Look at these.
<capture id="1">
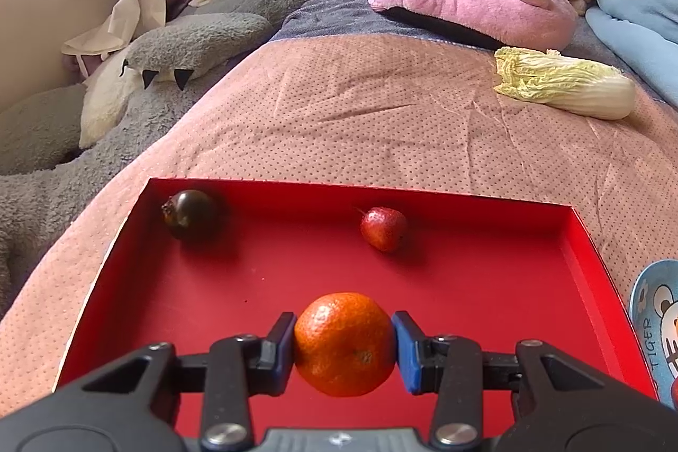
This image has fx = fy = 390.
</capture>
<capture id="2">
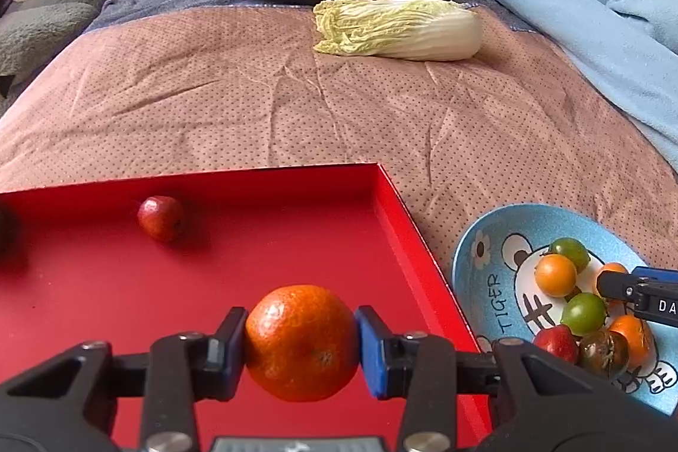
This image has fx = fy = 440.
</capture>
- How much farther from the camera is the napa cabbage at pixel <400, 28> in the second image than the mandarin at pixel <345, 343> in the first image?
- 35.6 centimetres
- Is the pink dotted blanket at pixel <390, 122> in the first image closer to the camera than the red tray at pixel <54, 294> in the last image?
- Nope
